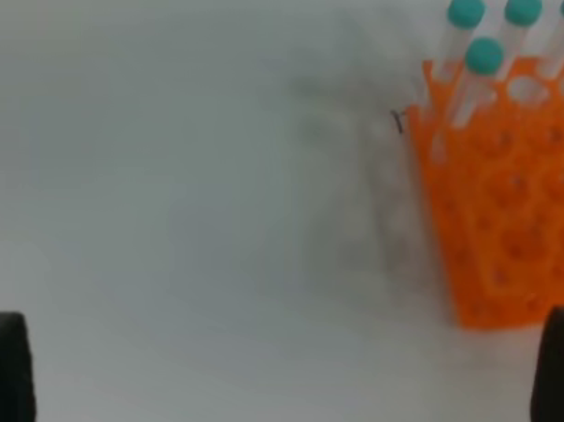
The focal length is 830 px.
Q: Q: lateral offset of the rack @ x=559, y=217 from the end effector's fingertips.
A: 17.2 centimetres right
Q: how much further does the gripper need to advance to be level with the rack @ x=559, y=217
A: around 33.7 centimetres
